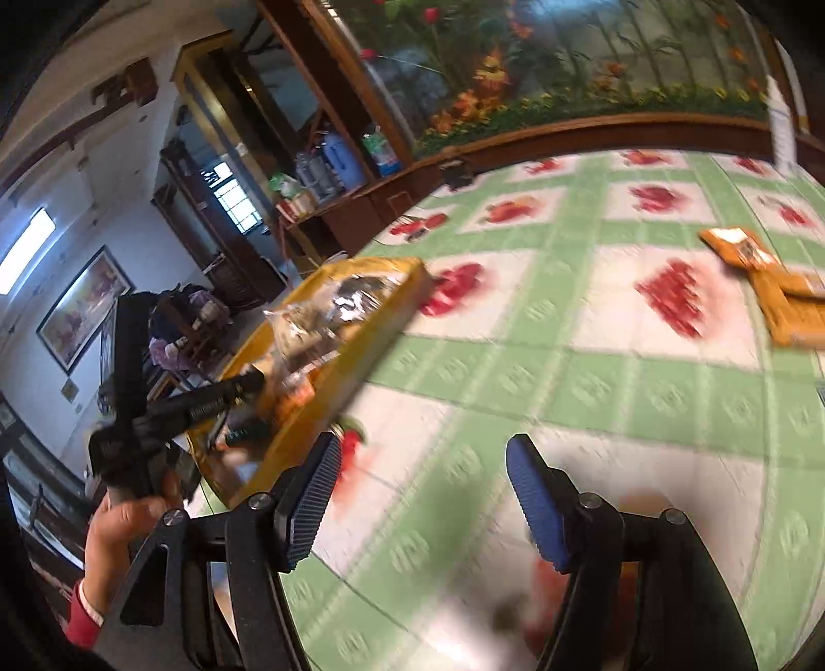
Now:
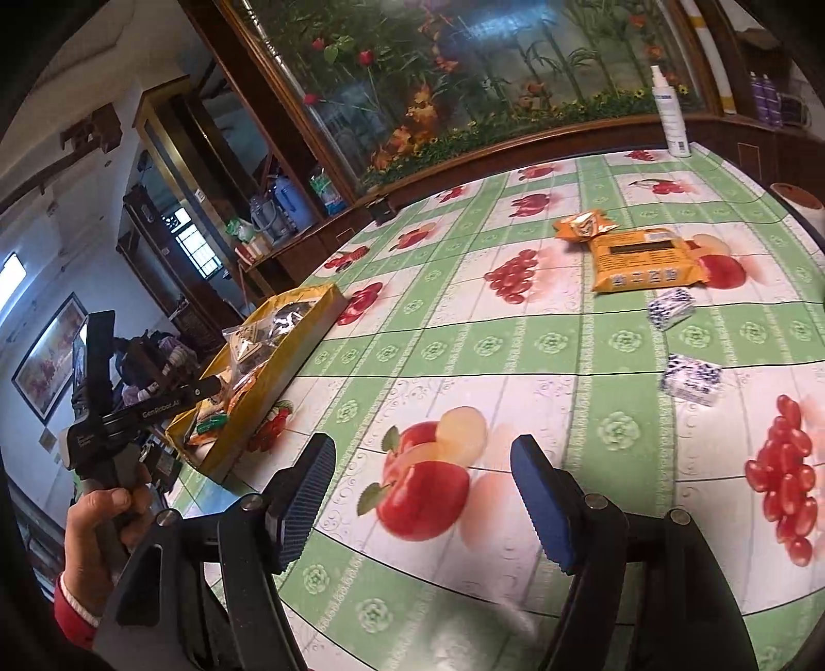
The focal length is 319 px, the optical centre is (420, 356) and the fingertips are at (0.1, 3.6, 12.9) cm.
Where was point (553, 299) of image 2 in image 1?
[730, 344]
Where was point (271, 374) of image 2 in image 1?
[335, 381]
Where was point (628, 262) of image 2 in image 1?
[803, 317]
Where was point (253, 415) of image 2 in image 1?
[307, 437]
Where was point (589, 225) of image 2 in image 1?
[748, 249]
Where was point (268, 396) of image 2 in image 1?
[328, 411]
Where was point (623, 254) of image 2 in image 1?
[796, 303]
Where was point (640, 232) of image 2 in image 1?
[800, 275]
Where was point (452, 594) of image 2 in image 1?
out of view
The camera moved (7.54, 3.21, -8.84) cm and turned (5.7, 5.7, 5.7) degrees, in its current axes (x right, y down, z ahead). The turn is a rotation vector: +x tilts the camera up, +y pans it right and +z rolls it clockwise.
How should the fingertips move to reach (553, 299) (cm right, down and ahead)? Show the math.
Match in image 1: (730, 344)
Lens distortion: too large to triangulate
Depth ≈ 23.6 cm
Right of the camera ≈ 10.6 cm
Down from the camera ≈ -4.5 cm
From the fingertips = (right, down, depth) - fingertips = (10.6, -4.5, 23.6) - (0.1, 3.6, 12.9) = (10.5, -8.1, 10.7) cm
Between the fingers? no
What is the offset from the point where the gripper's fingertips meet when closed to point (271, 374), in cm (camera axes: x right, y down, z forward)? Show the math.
Match in image 1: (335, 381)
Lens distortion: small
Without the rotation = (335, 381) rotated by (-5.7, -5.7, -5.7) degrees = (303, 425)
Disparity in y = 425 - 374 = 51 px
Pixels from centre = 425 - 356 = 69 px
Depth = (focal length * move down - pixels from centre * move ahead) / disparity = (319 * 3.21 - 69 * (-8.84)) / 51 = (1023.99 - (-609.96)) / 51 = 1633.95 / 51 = 32.0 cm
Right of the camera ≈ -16.2 cm
Down from the camera ≈ 2.0 cm
From the fingertips = (right, down, depth) - fingertips = (-16.2, 2.0, 32.0) - (0.1, 3.6, 12.9) = (-16.3, -1.6, 19.1) cm
Between the fingers? no
